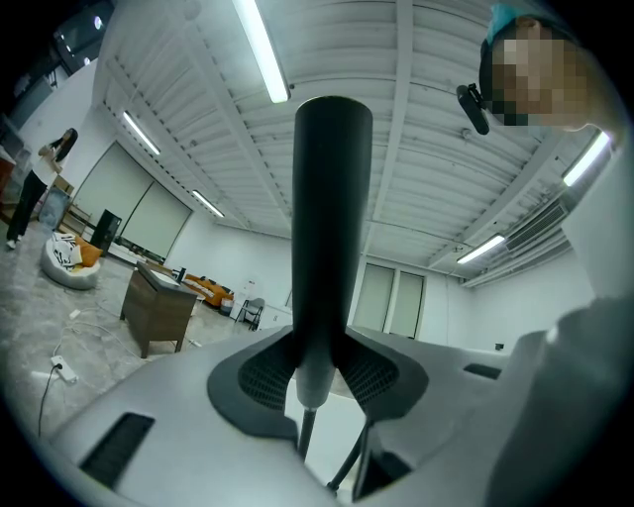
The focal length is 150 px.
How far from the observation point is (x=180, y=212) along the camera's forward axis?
3.965 m

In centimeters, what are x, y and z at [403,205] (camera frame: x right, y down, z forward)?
(141.9, -78.6, 217.9)

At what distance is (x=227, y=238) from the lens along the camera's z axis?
4925 mm

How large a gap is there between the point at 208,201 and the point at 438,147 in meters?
4.771

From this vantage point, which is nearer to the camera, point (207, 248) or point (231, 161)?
point (231, 161)

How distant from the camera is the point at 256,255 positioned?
14.895 feet

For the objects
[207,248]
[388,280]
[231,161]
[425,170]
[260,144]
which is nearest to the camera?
[425,170]

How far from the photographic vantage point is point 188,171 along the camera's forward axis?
2.586 meters

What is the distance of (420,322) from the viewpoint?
3152 mm

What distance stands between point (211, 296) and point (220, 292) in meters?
0.268

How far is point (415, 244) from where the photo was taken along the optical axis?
3035 mm

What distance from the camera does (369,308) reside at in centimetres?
360.0

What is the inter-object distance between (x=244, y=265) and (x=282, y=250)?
133.9 centimetres

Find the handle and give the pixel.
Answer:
(329, 217)

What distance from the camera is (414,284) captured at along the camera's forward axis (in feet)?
11.860

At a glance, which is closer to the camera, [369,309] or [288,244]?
[369,309]

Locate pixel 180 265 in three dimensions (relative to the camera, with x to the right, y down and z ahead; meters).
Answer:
(-4.566, 0.411, 4.050)

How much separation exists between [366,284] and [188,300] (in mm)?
3716
